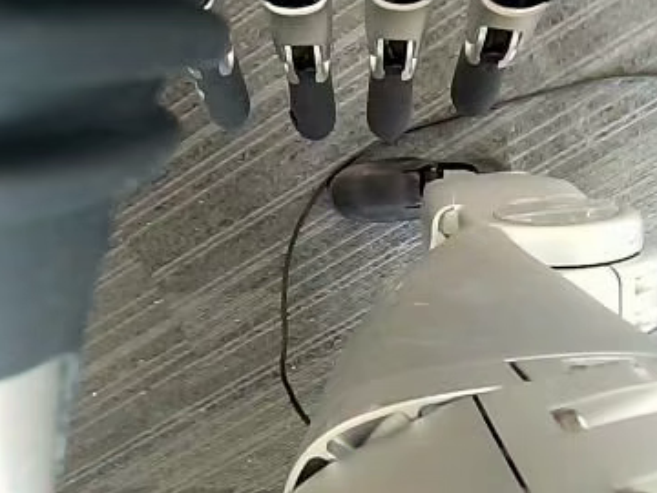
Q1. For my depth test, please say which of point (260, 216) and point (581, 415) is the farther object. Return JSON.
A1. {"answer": "point (260, 216)"}

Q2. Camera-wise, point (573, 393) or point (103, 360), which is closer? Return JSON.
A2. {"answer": "point (573, 393)"}

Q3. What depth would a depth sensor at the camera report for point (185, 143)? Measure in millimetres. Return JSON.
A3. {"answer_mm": 641}

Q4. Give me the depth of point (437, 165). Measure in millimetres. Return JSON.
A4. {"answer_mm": 600}

